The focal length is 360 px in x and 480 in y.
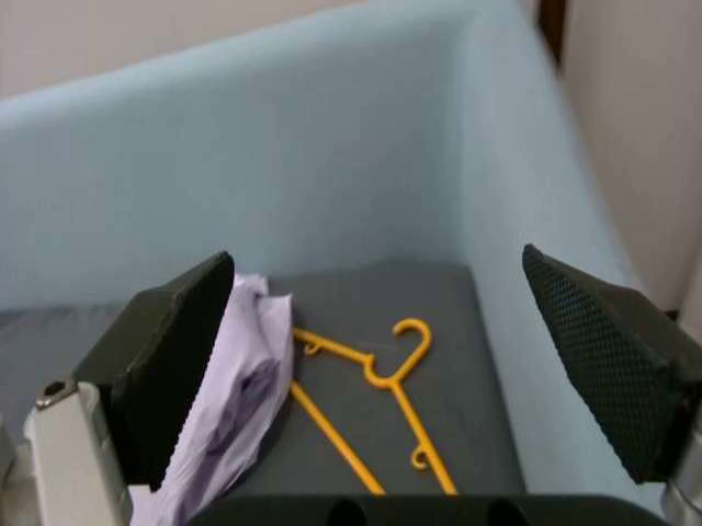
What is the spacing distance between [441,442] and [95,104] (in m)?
0.786

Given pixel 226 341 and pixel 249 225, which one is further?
pixel 249 225

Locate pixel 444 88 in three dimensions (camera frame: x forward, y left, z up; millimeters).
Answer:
(599, -164, 225)

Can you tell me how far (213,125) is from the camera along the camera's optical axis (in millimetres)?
675

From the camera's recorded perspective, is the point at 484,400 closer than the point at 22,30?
Yes

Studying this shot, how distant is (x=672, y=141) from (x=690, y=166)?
6.1 centimetres

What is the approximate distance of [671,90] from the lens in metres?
0.666

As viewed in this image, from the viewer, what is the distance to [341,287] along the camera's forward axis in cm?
70.6

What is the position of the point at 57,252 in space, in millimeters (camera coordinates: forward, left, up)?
(857, 707, 24)

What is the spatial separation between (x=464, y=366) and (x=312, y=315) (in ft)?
0.910

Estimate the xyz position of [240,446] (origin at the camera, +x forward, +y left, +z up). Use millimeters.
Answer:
(444, 134, -170)

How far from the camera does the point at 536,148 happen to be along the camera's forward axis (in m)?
0.406

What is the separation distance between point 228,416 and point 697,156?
944mm

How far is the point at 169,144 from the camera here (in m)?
0.702

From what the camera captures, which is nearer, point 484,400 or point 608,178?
point 484,400

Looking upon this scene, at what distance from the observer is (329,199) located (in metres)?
0.707

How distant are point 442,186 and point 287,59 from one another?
0.328 metres

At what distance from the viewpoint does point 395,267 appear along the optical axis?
0.725m

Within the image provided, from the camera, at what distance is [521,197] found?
0.387 meters

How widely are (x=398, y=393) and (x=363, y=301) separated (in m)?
0.191

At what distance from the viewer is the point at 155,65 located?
0.696 m
